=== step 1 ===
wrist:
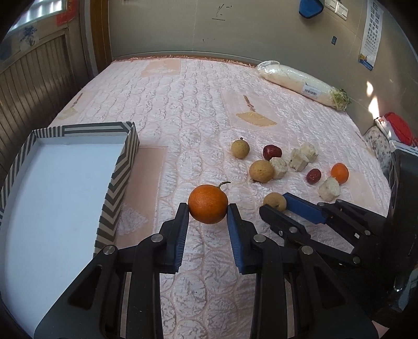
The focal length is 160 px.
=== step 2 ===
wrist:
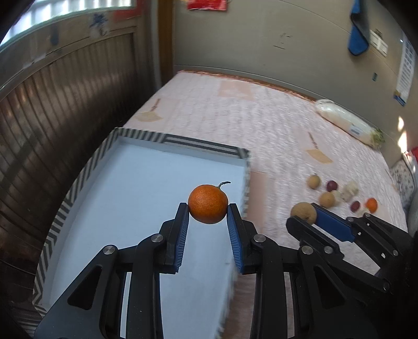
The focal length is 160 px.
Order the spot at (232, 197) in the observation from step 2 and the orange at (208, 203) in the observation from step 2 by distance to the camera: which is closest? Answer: the orange at (208, 203) in the observation from step 2
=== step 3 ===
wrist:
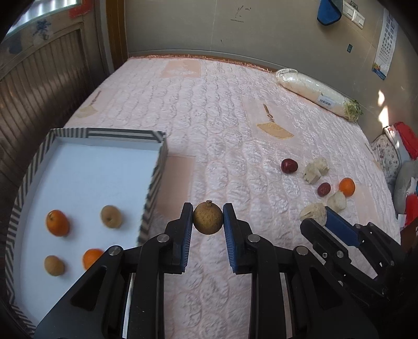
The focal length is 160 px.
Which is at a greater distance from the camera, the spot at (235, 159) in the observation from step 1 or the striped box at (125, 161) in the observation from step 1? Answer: the spot at (235, 159) in the observation from step 1
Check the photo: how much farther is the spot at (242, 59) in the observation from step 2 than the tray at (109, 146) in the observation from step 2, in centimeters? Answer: 33.6 cm
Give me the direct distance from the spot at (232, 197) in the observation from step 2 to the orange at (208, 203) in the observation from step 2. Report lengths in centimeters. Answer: 10.6 cm
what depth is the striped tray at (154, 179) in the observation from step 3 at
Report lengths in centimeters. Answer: 15.5 cm
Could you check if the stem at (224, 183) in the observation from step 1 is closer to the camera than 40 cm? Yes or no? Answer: yes
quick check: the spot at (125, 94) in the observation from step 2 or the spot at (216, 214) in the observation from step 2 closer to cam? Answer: the spot at (216, 214) in the observation from step 2
